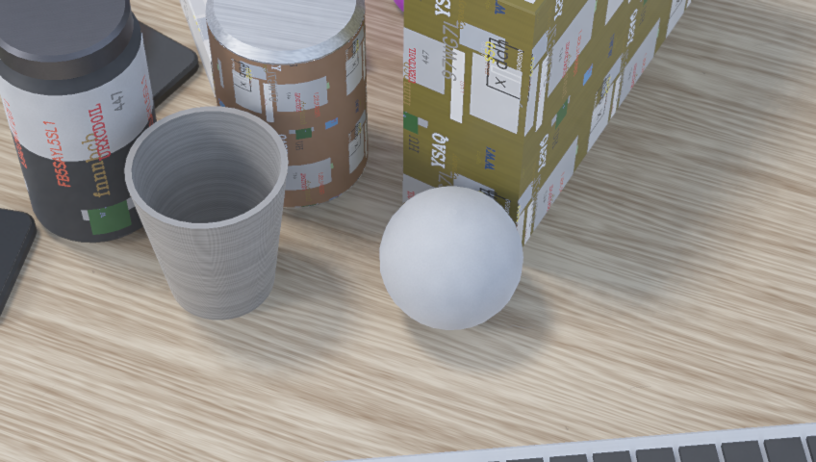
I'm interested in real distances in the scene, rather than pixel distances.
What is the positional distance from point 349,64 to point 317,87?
0.019 meters

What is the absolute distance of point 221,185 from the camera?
0.760 m

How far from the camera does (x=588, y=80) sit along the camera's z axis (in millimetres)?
766

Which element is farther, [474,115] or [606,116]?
[606,116]

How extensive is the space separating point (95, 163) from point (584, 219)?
24.2 cm

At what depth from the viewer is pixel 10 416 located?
72.2cm

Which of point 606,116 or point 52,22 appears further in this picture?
point 606,116

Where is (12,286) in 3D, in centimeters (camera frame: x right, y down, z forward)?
(-19.0, 2.7, 76.6)

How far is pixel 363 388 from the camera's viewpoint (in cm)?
73.3

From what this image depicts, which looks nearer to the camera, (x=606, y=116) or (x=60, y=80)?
(x=60, y=80)

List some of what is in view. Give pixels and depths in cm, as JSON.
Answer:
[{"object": "ball", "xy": [450, 258], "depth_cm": 70.5}, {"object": "can", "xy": [298, 85], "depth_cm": 72.7}]

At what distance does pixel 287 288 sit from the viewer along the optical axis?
0.768 meters

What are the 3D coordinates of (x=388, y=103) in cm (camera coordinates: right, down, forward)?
(-1.0, -6.8, 84.6)

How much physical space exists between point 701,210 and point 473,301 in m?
0.153

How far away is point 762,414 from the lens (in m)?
0.725

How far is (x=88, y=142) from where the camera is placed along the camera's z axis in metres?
0.723

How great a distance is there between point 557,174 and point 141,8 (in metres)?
0.265

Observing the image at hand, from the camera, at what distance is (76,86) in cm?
69.8
